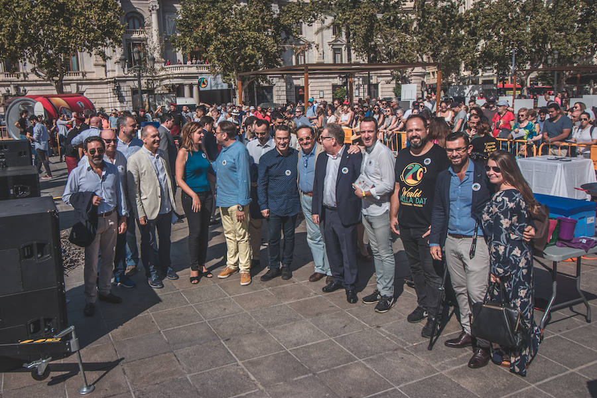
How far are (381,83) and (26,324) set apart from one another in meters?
57.6

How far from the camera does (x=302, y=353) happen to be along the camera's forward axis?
4.52m

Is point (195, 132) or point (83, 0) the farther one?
point (83, 0)

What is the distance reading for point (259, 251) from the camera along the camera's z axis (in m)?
7.22

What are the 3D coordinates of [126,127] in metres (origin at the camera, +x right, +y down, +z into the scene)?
(-2.30, -0.96, 6.89)

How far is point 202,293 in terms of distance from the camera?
604 cm

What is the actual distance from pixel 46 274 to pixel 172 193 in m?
2.35

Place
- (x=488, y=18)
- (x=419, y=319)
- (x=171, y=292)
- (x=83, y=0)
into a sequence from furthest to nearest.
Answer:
(x=488, y=18) > (x=83, y=0) > (x=171, y=292) > (x=419, y=319)

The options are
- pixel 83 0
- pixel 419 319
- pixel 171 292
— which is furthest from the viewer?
pixel 83 0

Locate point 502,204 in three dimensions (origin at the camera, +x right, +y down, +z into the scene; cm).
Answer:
(155, 4, 392)

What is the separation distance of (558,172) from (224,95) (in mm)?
46586

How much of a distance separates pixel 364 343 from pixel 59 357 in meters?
2.60

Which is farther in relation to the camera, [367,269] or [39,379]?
[367,269]

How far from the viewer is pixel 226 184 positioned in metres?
6.24

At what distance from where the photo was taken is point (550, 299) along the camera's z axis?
4637 millimetres

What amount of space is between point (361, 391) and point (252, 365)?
3.17ft

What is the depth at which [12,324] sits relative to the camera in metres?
4.13

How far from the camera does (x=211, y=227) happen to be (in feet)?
30.2

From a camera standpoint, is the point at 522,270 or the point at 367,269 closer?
the point at 522,270

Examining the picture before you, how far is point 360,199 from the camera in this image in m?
5.55

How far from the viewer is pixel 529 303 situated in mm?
4020

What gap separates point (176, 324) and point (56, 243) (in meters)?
1.52

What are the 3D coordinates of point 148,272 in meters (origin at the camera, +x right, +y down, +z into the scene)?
(-1.83, 0.89, 6.28)
